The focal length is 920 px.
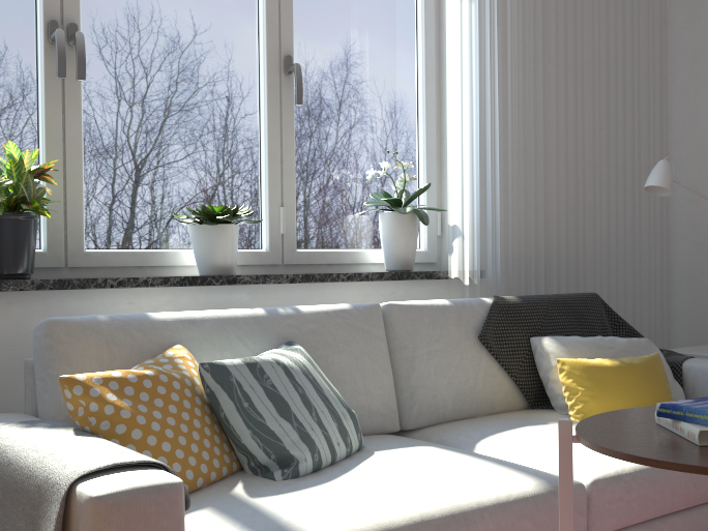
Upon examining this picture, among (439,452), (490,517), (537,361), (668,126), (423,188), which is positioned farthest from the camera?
(668,126)

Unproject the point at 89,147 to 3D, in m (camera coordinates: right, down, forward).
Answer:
(-0.83, -0.37, 2.94)

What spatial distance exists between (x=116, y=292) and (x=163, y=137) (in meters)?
0.62

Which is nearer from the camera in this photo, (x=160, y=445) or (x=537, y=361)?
(x=160, y=445)

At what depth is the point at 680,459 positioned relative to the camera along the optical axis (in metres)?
1.33

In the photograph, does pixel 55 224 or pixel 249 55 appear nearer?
pixel 55 224

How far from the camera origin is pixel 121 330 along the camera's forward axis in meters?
2.38

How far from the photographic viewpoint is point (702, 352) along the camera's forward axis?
3533 millimetres

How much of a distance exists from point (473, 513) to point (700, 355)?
6.01 feet

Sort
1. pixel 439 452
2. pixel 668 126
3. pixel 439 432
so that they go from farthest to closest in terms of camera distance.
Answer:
pixel 668 126, pixel 439 432, pixel 439 452

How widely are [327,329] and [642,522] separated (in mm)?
1027

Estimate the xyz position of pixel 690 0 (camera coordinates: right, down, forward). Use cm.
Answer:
(154, -121, 412)

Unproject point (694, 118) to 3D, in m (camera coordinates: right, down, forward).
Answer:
(1.55, -0.67, 4.11)

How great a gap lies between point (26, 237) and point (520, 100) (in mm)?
1925

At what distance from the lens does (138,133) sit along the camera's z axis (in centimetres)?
303

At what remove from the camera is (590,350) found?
3.07m

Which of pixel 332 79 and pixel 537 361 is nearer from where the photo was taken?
pixel 537 361

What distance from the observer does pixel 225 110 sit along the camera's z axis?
3.21 meters

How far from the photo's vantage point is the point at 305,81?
340 cm

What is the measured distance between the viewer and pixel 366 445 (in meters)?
2.53

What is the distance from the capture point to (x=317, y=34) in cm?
343

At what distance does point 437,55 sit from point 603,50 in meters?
0.74

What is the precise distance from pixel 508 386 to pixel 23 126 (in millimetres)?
1733
